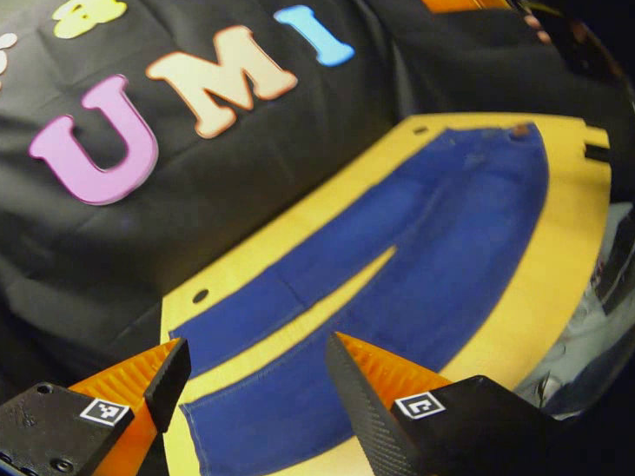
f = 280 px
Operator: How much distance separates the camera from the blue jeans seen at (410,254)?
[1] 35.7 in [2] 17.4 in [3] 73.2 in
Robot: [2]
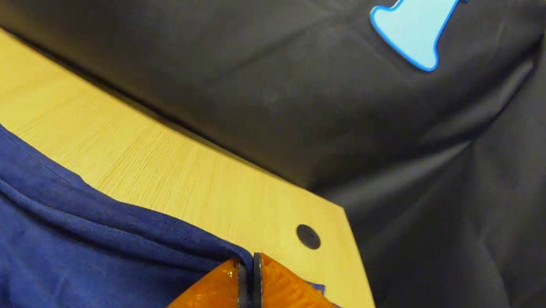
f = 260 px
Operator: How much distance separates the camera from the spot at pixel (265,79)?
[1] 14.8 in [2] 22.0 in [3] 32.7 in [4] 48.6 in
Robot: [1]
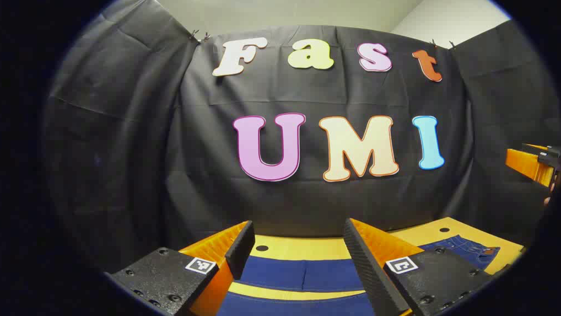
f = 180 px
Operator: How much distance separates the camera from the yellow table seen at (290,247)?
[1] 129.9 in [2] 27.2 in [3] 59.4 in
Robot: [2]
